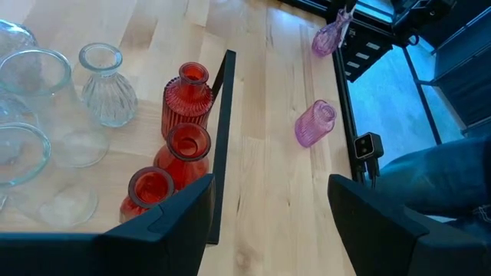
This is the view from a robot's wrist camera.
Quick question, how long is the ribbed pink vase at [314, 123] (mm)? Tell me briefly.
Measured along its longest side, the ribbed pink vase at [314, 123] is about 88 mm.
